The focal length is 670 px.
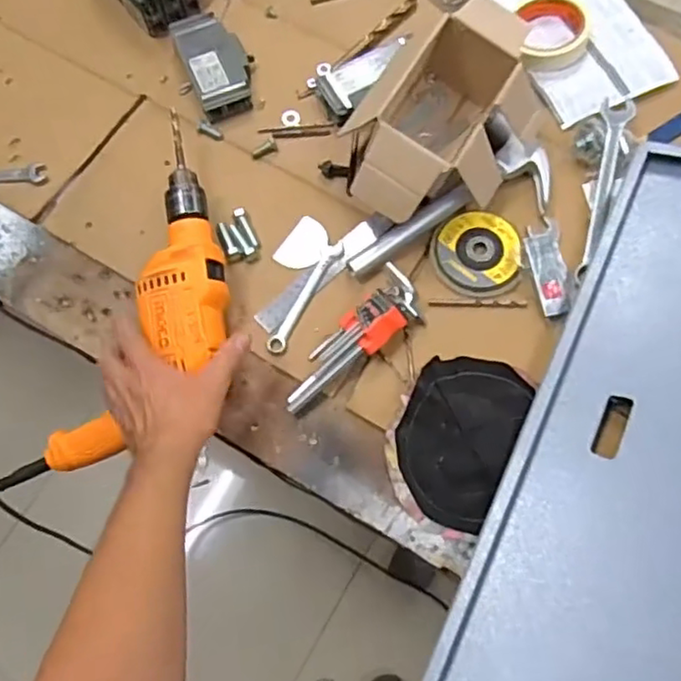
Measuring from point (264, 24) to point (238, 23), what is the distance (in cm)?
3.2

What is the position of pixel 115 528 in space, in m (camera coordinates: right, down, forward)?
(-0.149, 0.124, 0.439)

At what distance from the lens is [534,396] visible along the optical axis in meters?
0.62

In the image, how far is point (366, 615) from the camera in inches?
47.30

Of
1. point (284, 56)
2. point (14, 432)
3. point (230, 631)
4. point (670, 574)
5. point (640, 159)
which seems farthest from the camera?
point (14, 432)

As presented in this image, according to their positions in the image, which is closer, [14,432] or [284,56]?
[284,56]

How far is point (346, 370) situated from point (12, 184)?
0.42 meters

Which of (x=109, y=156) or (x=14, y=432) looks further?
(x=14, y=432)

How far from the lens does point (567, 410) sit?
0.61 m

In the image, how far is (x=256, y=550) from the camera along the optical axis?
3.992ft

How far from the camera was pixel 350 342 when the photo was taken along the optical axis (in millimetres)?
645

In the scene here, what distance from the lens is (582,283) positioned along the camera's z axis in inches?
25.96

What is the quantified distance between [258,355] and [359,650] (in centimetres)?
75.8

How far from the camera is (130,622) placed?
0.38 metres

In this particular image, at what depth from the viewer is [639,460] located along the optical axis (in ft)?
1.96

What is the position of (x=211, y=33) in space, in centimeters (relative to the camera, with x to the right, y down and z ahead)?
(-14.7, -34.9, 75.8)

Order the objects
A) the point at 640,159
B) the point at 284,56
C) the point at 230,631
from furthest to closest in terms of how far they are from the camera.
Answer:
the point at 230,631 → the point at 284,56 → the point at 640,159

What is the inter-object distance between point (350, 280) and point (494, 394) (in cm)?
18.5

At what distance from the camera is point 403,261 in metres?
0.69

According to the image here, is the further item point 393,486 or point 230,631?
point 230,631

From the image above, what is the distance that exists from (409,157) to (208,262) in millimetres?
213

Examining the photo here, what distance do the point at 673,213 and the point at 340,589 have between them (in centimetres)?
86.4

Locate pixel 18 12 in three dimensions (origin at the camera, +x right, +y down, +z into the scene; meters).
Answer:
(-0.393, -0.400, 0.813)
